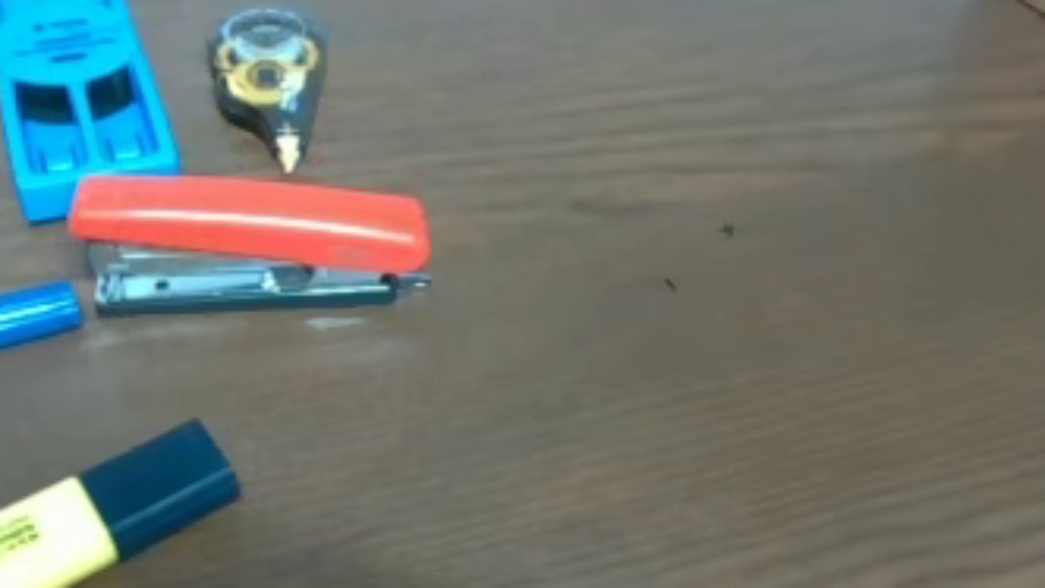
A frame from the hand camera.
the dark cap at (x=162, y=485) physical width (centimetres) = 2.2
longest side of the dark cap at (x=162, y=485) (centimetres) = 3.2
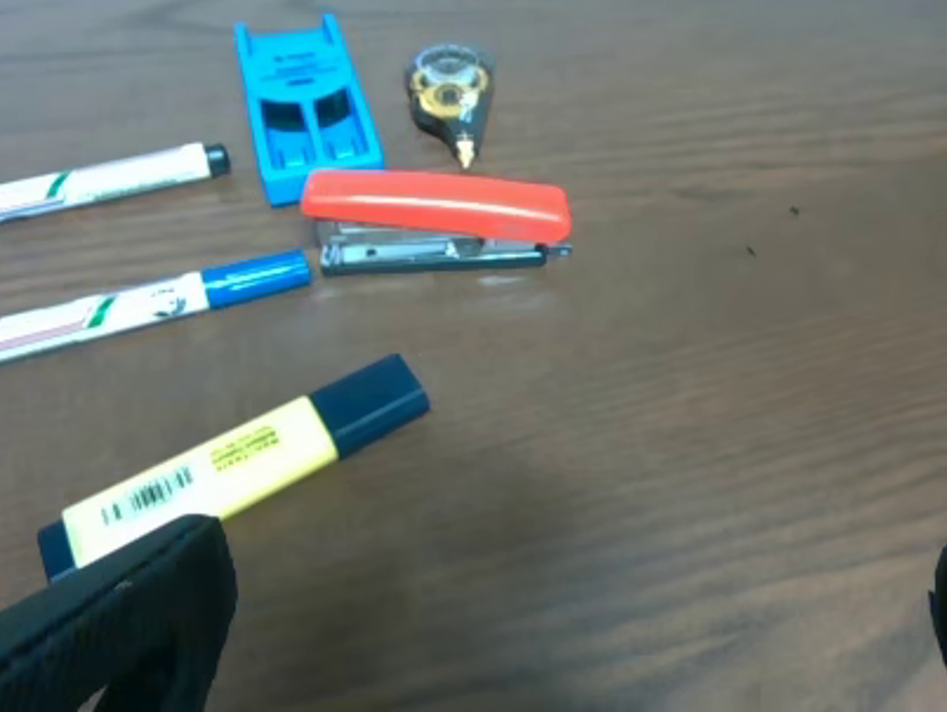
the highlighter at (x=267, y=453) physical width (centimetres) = 2.3
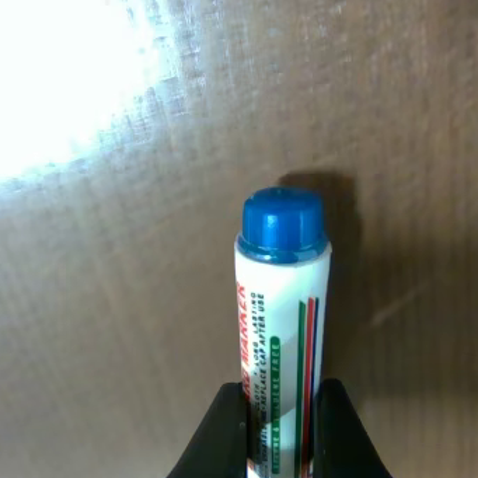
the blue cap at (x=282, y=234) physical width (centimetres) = 1.2
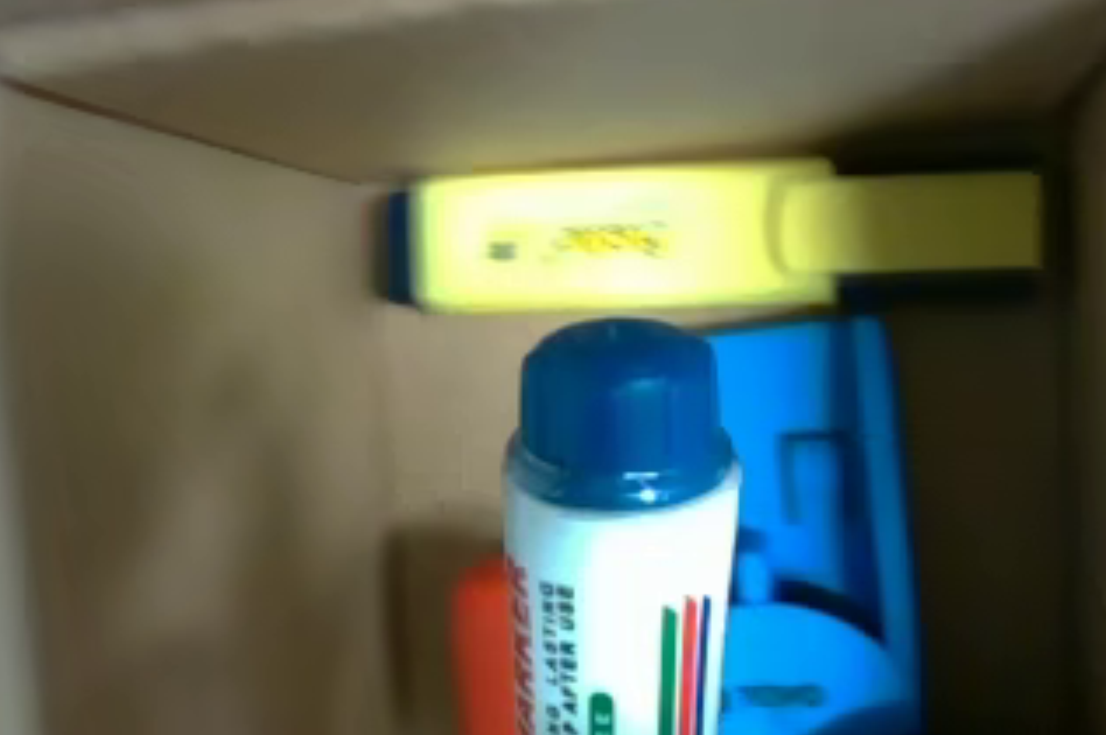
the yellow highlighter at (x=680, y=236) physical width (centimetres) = 2.4
